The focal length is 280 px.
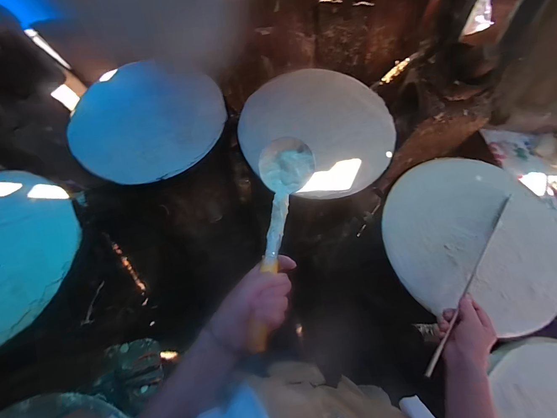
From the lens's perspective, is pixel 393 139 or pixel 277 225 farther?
pixel 393 139

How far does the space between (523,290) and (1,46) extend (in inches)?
50.11

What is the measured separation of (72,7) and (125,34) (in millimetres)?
141

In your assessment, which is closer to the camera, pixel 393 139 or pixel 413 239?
pixel 413 239

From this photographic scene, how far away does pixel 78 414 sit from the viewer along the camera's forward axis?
85.7cm

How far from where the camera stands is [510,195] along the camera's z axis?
60.0cm

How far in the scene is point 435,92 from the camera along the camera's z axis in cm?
74.2

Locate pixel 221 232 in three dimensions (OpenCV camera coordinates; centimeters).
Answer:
(-23.1, 9.5, 113.4)

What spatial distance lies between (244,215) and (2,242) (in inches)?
28.38

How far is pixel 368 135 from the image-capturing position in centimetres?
67.2

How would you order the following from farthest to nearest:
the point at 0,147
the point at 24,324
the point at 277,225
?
1. the point at 0,147
2. the point at 24,324
3. the point at 277,225

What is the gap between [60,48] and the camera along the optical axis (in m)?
0.907

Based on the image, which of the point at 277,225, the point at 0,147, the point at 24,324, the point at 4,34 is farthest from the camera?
the point at 0,147

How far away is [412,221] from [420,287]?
0.436 ft

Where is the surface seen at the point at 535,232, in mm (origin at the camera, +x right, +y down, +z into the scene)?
(526, 48, 574)

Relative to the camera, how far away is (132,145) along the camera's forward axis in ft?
2.216

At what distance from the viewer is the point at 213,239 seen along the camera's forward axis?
3.736 feet

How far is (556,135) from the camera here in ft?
2.606

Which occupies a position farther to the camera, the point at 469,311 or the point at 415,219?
the point at 415,219

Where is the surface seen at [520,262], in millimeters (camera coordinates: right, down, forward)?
(485, 107, 561)

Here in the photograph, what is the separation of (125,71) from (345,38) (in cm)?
65.5

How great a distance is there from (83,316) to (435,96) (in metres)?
1.020

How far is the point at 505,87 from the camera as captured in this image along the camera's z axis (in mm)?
773
